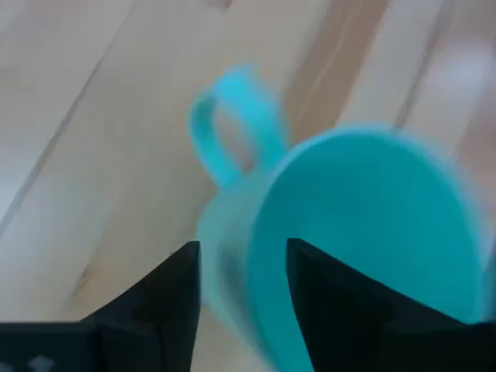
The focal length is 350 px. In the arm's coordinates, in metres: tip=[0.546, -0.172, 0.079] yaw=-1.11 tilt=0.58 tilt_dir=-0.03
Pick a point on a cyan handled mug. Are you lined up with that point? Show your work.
Cyan handled mug: at (366, 222)
Spot straight below the gripper: (190, 252)
Offset right in the image ≈ 0.059 m
Offset up in the image ≈ 0.012 m
Image right, in the arm's axes = (cos(yaw), sin(yaw)) = (cos(-1.11), sin(-1.11)) = (0.445, -0.896)
Image up, in the arm's axes = (-sin(yaw), cos(yaw)) = (0.896, 0.445)
Move = offset right · image right + offset up · image up = 0.059 · (0.445, -0.896) + 0.012 · (0.896, 0.445) = (0.037, -0.048) m
Target = tip + move = (0.546, -0.172) + (0.037, -0.048) = (0.583, -0.220) m
Distance to move = √(0.037² + (-0.048)²) = 0.061 m
Lined up (within 0.02 m)? 0.061 ≥ 0.02, so no
